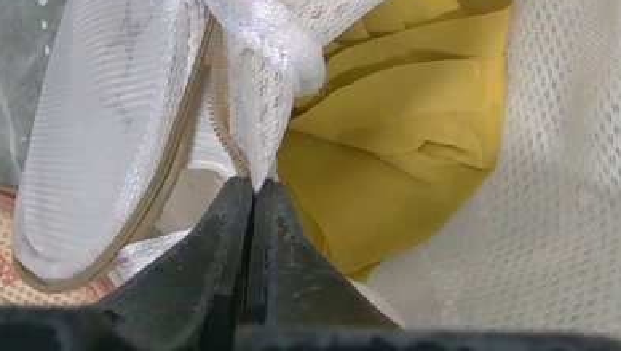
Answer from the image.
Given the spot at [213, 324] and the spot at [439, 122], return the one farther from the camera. the spot at [439, 122]
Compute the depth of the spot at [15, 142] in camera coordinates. about 0.279 metres
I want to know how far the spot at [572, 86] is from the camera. about 0.225 metres
